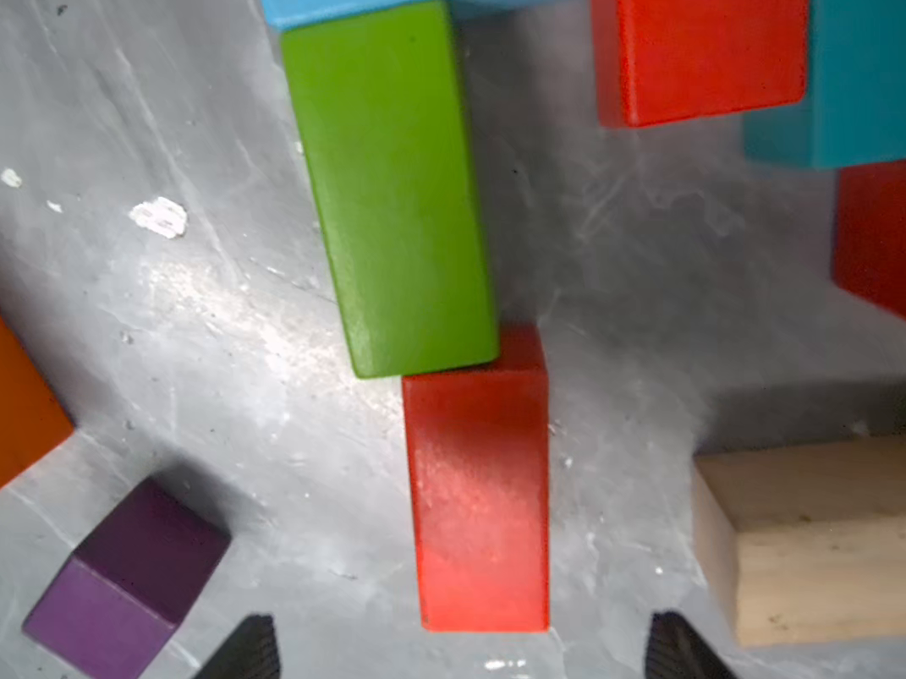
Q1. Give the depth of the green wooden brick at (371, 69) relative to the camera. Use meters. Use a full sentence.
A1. From the viewpoint of this photo, the green wooden brick at (371, 69) is 0.097 meters away.

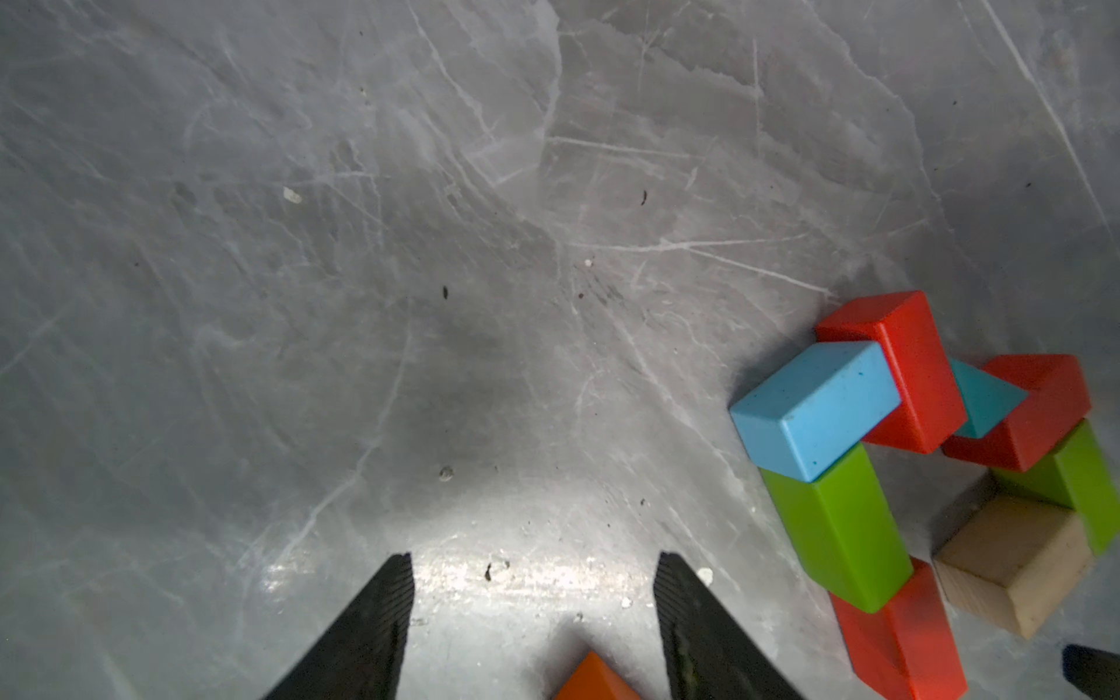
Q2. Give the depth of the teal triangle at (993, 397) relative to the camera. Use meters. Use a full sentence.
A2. From the viewpoint of this photo, the teal triangle at (993, 397) is 0.176 meters away.

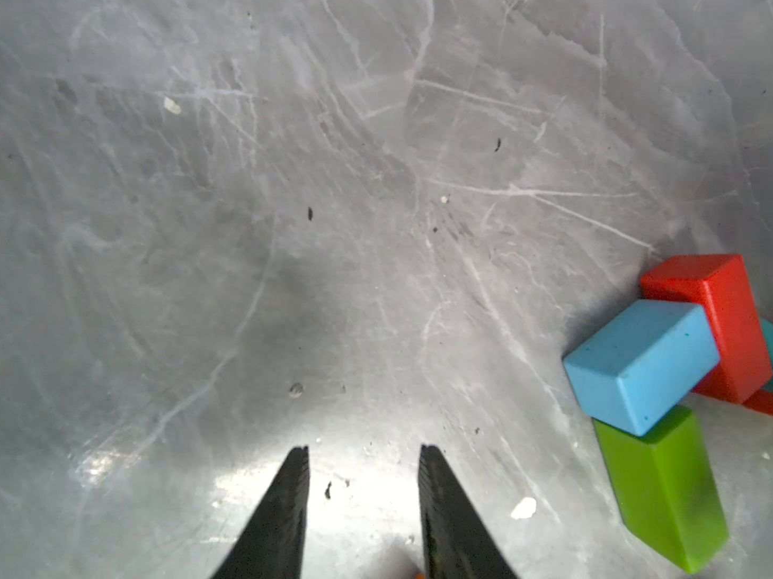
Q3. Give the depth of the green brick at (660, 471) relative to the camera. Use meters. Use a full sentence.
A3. From the viewpoint of this photo, the green brick at (660, 471) is 0.149 meters away.

